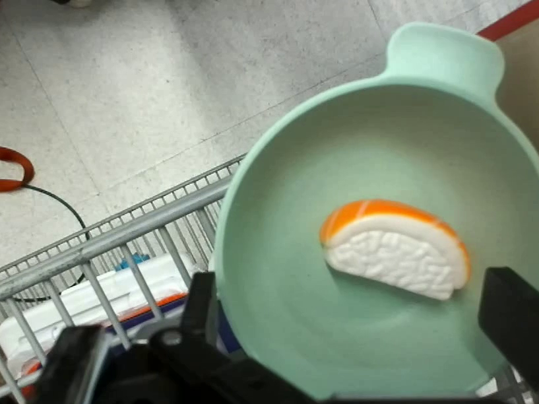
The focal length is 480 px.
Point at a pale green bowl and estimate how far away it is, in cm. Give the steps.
Position in the image: (297, 132)
Edge pixels: (300, 104), (501, 369)
Size in pixels = √((501 - 300)² + (369 - 104)²) = 333 px
Physical size ≈ 11.9 cm
Depth = focal length · physical size / size in pixels = 480 · 11.9 / 333 = 17.2 cm
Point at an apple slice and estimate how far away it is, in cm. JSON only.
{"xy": [396, 254], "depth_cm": 18.8}
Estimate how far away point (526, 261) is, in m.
0.168
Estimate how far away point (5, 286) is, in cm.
22.1
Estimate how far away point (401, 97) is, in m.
0.161
